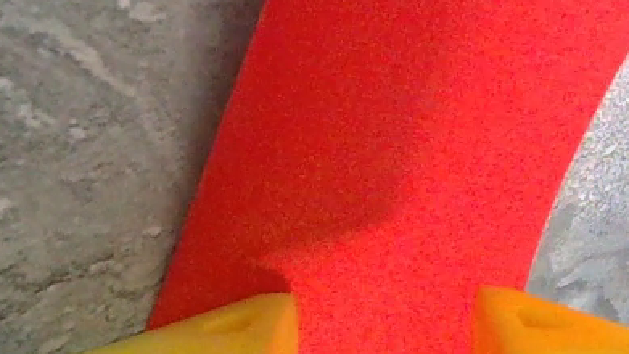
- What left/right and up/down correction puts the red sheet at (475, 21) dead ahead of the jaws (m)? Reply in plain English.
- Correction is 0.014 m right and 0.039 m up.
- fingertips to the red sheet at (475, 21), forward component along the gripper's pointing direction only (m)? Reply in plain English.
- I'd say 0.023 m.
